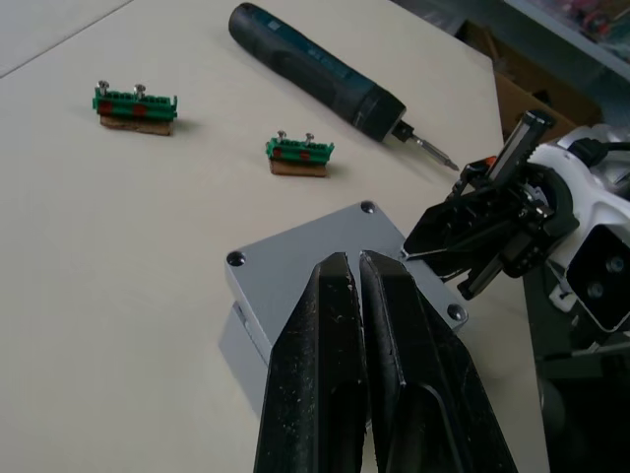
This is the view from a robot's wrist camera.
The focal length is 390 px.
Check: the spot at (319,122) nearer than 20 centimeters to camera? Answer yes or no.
No.
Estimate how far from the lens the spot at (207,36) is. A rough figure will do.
Approx. 33 centimeters.
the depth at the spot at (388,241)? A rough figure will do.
Approx. 18 centimeters.
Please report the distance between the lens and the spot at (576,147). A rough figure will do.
Approx. 18 centimeters.
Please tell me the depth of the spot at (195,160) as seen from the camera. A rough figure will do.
Approx. 25 centimeters.
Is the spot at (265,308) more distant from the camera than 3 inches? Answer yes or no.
Yes.
